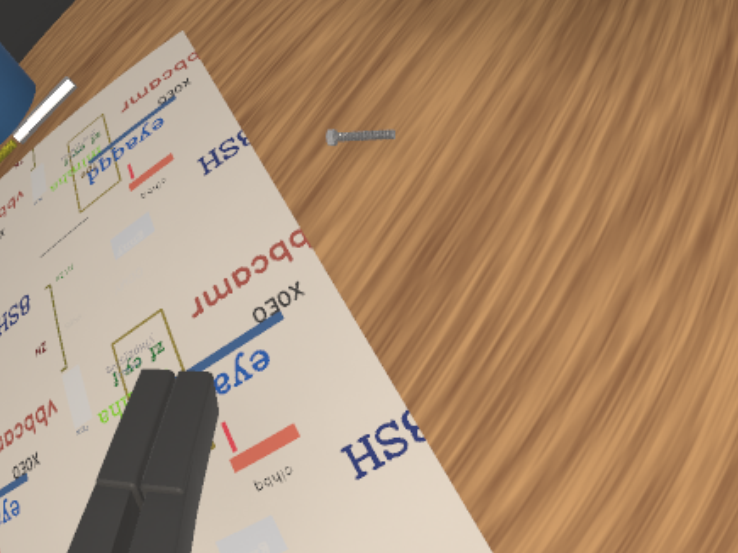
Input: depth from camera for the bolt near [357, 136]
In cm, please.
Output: It's 14.7 cm away.
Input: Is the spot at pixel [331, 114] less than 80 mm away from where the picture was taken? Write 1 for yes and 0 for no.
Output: 0
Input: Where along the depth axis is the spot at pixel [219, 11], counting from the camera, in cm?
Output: 19.9 cm from the camera.
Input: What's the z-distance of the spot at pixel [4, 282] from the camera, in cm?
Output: Around 17.3 cm.
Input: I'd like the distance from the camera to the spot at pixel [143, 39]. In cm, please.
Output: That's 20.8 cm.
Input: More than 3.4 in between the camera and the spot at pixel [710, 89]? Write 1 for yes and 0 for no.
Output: 1
